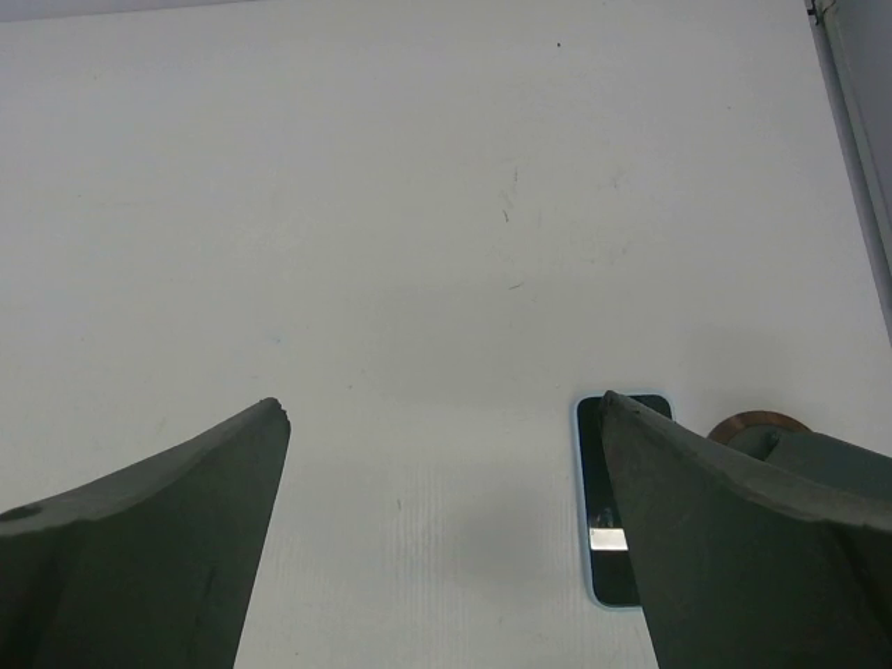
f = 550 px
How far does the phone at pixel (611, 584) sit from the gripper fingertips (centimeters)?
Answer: 28.5 cm
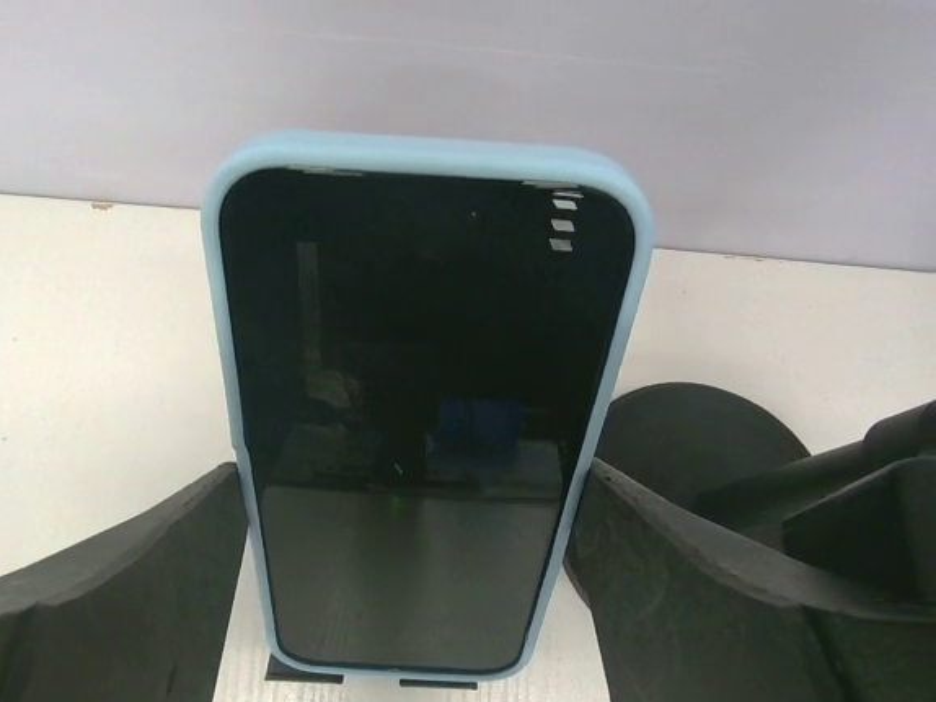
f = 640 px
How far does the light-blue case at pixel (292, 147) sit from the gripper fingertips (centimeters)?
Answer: 7.9 cm
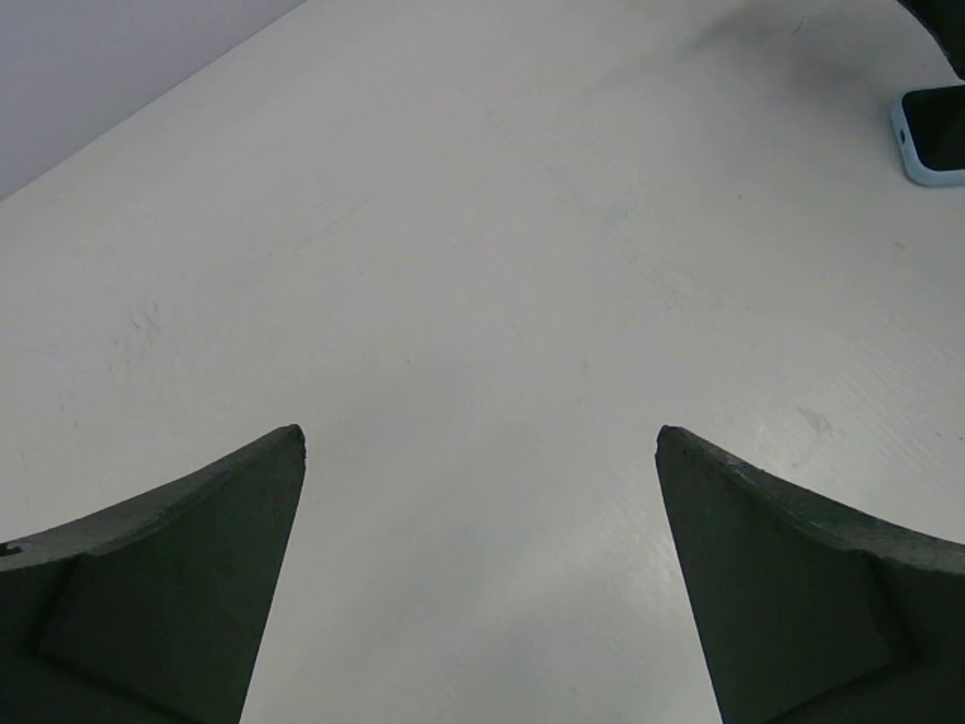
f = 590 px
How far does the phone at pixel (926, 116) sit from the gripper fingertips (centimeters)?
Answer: 41.5 cm
